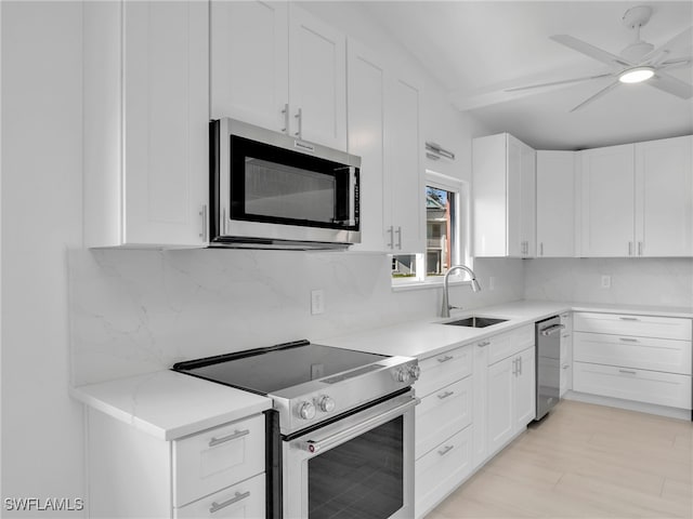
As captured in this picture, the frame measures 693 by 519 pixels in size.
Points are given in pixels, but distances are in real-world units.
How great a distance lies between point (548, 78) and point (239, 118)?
2.00 m

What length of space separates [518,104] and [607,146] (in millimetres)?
1210

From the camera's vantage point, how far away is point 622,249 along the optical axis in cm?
431

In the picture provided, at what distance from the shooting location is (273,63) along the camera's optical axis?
1805 mm

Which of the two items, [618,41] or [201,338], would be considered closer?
[201,338]

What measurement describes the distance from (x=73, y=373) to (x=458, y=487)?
2.05m

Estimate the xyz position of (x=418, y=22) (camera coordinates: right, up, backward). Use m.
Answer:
(0.46, 1.51, -2.99)

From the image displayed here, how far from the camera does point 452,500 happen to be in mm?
2508

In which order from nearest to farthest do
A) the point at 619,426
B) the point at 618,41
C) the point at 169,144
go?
the point at 169,144 → the point at 618,41 → the point at 619,426

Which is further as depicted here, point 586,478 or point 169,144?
point 586,478

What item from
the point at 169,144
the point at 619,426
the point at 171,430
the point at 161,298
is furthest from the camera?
the point at 619,426

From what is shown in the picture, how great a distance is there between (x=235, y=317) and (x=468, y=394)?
1366 mm

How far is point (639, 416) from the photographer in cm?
385

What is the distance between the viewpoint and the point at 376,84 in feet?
7.74

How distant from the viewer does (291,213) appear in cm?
178

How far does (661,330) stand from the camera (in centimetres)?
384

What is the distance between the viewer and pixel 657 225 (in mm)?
4117

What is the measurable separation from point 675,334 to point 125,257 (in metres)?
4.07

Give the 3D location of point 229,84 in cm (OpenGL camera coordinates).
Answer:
(-41, 61, -164)

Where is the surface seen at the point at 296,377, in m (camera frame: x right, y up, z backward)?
(-0.18, -0.43, -1.69)

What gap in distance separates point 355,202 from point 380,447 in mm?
1015

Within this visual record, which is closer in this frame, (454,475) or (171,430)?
(171,430)

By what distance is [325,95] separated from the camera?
2.04m
